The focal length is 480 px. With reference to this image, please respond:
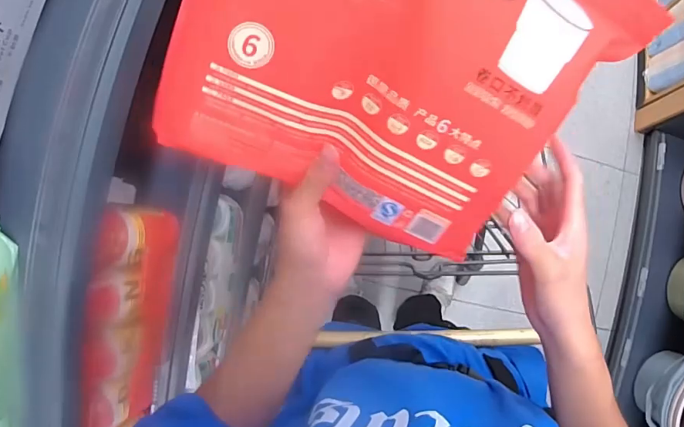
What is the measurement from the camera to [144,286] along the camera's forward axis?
554 millimetres

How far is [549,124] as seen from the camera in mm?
318

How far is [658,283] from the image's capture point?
1473 mm

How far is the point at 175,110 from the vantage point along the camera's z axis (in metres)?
0.33

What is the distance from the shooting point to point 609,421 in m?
0.36

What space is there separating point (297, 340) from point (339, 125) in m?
0.19

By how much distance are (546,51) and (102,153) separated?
1.134ft

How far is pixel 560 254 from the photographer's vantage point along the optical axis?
0.35 meters

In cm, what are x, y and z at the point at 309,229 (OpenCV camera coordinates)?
(-2.5, 1.2, 37.2)

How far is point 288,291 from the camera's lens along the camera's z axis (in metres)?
0.39

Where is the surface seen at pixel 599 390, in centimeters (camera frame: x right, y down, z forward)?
(23.0, 16.0, 36.0)

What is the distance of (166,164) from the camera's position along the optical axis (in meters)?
0.65

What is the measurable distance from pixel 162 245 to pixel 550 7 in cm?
53.0

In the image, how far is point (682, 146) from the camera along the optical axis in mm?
1445

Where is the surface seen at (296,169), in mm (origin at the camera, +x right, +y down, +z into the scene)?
(-35, -33, 358)
